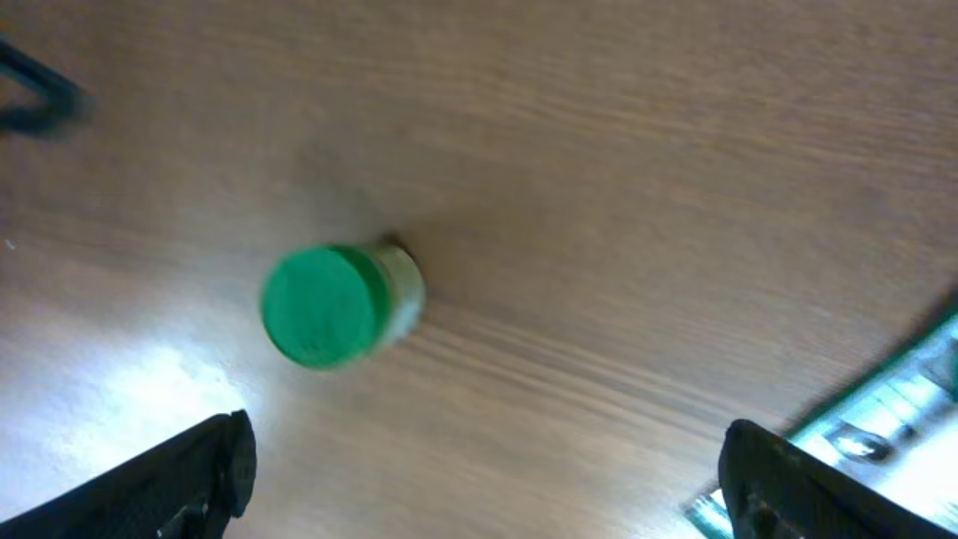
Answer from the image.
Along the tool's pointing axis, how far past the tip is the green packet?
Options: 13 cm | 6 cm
13 cm
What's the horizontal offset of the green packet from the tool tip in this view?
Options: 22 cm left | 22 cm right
22 cm right
